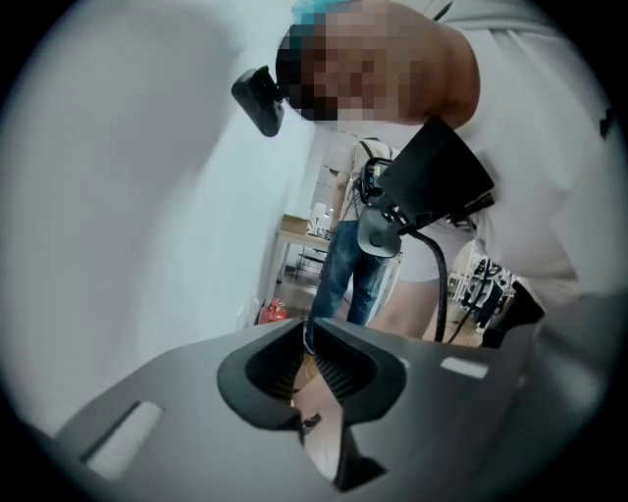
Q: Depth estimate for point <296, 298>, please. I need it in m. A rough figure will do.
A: 1.39 m
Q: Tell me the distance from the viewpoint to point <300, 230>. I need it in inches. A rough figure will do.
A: 39 in
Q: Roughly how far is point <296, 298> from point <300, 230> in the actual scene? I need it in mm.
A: 734 mm
